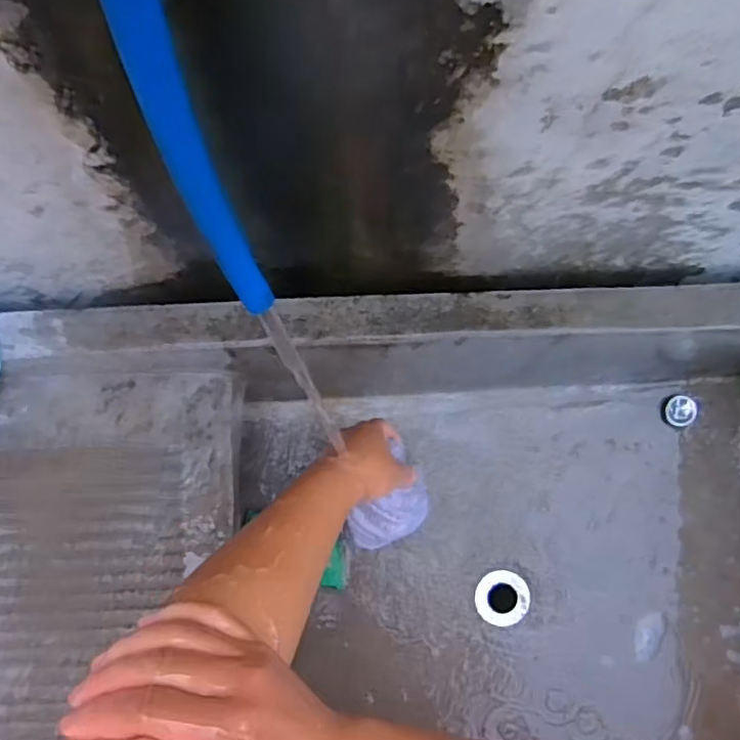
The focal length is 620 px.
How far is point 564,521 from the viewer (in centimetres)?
65.4

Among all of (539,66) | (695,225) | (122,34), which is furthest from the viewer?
(695,225)

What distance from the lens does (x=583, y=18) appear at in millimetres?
273

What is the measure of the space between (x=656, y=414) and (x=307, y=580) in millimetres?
468

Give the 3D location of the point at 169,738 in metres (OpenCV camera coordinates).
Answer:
(-0.087, 0.161, 0.245)

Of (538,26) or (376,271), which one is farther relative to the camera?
(376,271)

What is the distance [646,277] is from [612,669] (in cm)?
40.7

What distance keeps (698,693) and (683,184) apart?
1.739ft

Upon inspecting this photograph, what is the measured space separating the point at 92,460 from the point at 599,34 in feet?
1.50

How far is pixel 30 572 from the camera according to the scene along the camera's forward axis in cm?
50.0

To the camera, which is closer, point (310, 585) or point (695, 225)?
point (310, 585)

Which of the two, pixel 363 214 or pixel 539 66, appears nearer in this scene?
pixel 539 66

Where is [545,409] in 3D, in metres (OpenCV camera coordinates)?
(0.194, 0.053, 0.684)

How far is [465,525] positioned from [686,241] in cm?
34.4

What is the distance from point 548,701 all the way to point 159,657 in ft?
1.64

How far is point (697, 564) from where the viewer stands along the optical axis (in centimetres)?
63.4

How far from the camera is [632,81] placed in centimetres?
30.6

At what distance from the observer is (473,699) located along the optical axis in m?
0.61

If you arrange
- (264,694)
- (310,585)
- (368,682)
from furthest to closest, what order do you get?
(368,682)
(310,585)
(264,694)

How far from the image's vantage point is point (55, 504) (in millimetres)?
514

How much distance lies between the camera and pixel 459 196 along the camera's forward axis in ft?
1.31

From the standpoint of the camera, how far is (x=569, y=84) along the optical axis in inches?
12.14

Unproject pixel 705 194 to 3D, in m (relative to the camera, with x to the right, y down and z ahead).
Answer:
(0.210, -0.102, 0.409)
